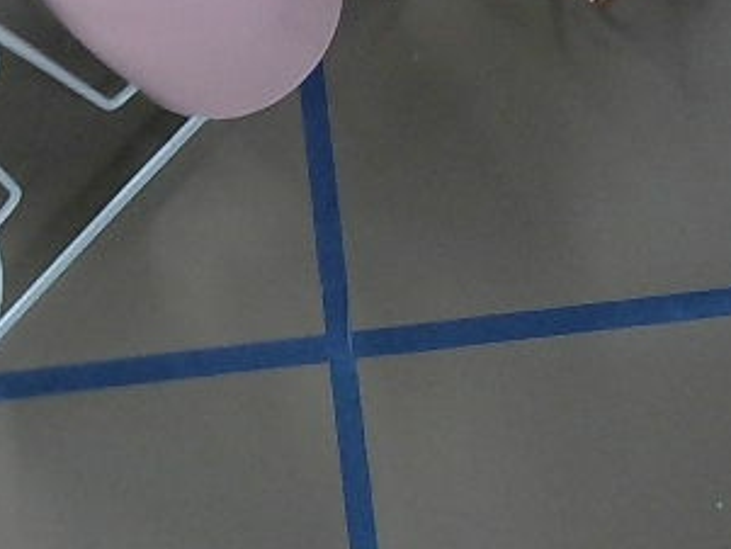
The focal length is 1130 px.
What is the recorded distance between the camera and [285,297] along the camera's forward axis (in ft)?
1.313

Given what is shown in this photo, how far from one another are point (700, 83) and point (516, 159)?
0.073 m

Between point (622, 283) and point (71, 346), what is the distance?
19.6cm

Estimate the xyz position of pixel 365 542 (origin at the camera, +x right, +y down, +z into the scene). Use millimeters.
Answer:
(0, 93, 398)

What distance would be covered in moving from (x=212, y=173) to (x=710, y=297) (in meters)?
0.182

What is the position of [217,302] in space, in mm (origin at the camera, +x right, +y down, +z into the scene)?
(-53, 10, 399)

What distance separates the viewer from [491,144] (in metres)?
0.407

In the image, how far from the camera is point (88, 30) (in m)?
0.278

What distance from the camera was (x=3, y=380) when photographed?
0.394 m

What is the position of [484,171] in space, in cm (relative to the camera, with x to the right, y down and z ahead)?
(4.3, -3.7, 40.7)

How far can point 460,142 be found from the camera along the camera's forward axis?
0.407 metres

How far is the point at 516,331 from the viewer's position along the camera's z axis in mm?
404

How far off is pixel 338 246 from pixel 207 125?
64mm

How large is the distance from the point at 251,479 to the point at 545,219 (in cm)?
13.8

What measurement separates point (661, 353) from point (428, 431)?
0.087 meters

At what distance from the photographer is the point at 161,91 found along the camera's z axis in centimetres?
31.6

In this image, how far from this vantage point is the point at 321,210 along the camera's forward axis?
0.403 metres

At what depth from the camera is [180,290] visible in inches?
15.69
